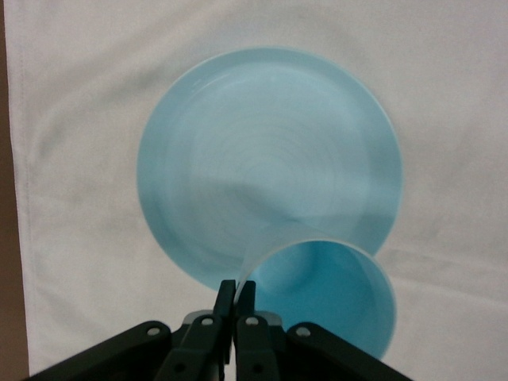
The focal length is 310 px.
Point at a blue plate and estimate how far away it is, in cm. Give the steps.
Position in the image: (267, 136)
Edges: (138, 189), (393, 133)
Size in the image = sqrt((393 - 138)**2 + (189 - 133)**2) = 261 px
True size ~ 18.4 cm
Distance from the camera = focal length * true size / size in the image = 310 * 18.4 / 261 = 21.9 cm
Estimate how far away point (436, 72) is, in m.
0.196
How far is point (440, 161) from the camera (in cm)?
21.3
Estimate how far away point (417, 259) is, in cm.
23.8
